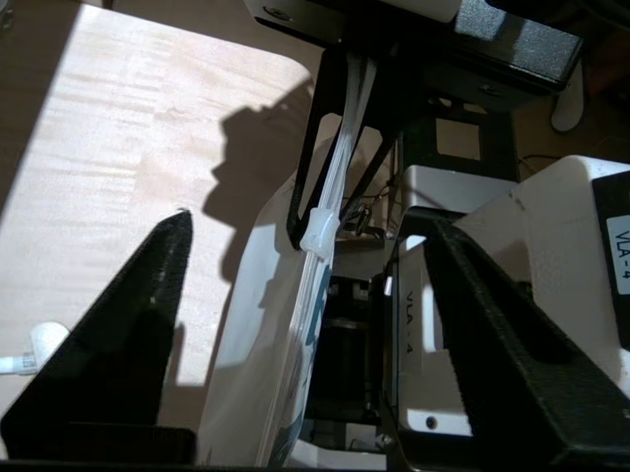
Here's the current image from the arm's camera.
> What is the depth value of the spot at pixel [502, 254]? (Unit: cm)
approx. 30.7 centimeters
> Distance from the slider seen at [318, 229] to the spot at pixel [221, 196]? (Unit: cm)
approx. 21.5 centimeters
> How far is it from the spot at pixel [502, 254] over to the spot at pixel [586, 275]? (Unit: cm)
approx. 7.5 centimeters
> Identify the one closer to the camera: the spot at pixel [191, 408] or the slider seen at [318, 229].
the slider seen at [318, 229]
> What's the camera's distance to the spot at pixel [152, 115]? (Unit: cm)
approx. 31.6 centimeters
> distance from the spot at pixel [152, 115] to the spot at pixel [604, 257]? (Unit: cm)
approx. 30.0 centimeters
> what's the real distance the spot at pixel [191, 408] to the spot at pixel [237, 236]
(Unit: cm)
approx. 11.9 centimeters
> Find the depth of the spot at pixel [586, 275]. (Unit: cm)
approx. 23.3 centimeters
